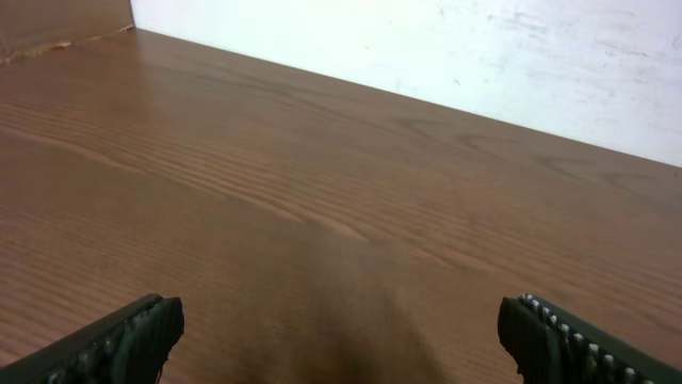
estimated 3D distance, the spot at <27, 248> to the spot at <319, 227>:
21.7 cm
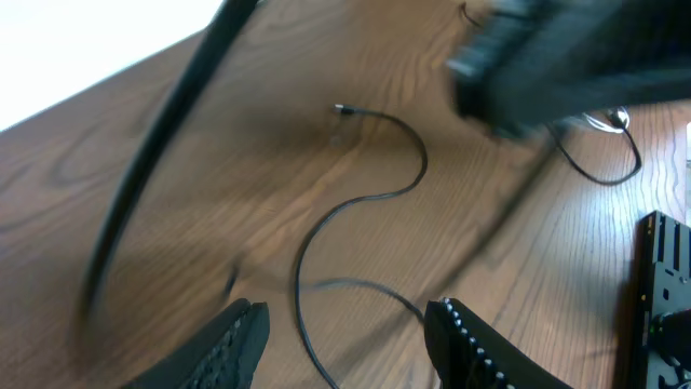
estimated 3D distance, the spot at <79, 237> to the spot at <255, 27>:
43.8 cm
